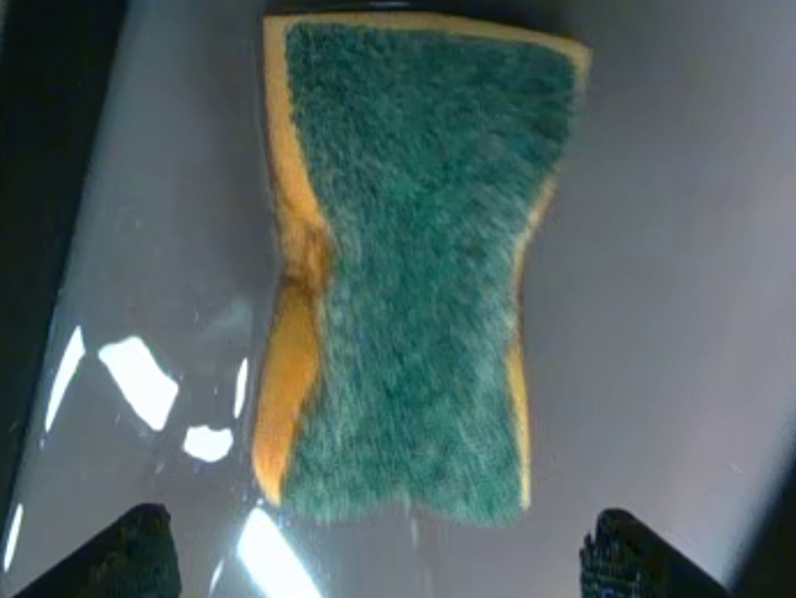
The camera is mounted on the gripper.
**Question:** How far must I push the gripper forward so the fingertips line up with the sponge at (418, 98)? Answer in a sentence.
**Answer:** In the pointing direction, the distance still to close between the jaws and the sponge is 0.051 meters.

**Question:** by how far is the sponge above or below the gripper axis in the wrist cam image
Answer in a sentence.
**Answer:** In the gripper's frame, the sponge sits relative to its pointing line, up or down, at 0.045 meters up.

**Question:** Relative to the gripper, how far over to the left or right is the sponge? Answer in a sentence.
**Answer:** I need to move sideways to line up with the sponge, and the move is 0.007 meters right.

